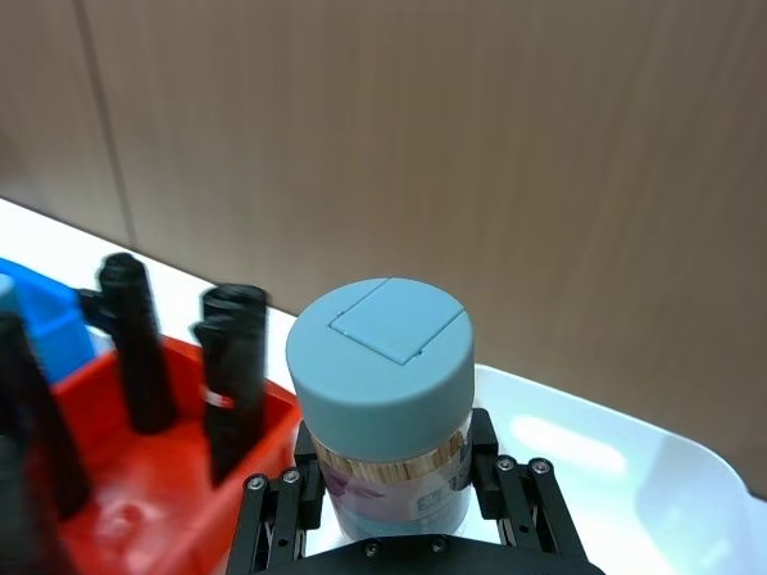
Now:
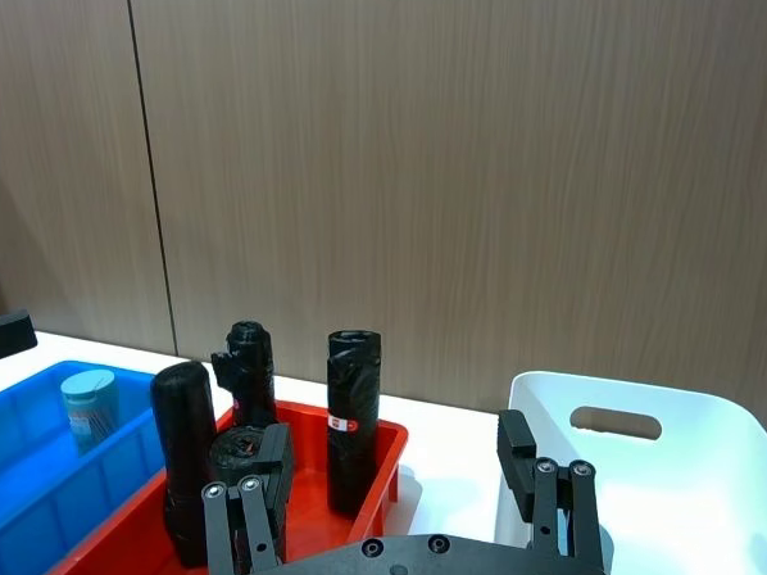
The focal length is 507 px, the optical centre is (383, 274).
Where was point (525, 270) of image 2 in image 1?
[503, 222]
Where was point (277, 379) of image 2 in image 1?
hidden
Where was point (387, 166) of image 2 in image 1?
[344, 58]
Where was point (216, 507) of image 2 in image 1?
on the gripper
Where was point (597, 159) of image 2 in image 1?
[624, 85]
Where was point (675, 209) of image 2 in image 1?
[724, 176]
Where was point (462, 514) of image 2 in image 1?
hidden
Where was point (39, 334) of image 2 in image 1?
[1, 203]
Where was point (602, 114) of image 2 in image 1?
[645, 14]
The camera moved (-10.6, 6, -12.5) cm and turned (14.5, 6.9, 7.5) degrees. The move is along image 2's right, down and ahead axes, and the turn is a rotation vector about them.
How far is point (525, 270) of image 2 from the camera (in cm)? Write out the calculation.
Same point in image 1: (503, 222)
Lens distortion: small
Corrected for the turn = (503, 222) rotated by (-14.5, -6.9, -7.5) degrees = (441, 340)
Parallax in x = 441 − 525 = -84 px
Pixels from centre = 441 − 383 = 58 px
Depth = (focal length × move right − pixels from centre × move ahead) / parallax = (507 × (-10.6) − 58 × (-12.5)) / (-84) = (-5374.2 − (-725)) / (-84) = -4649.2 / (-84) = 55.3 cm
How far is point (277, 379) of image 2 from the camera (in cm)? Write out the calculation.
Same point in image 1: hidden, so can't triangulate
Depth by eye ≈ 69.6 cm
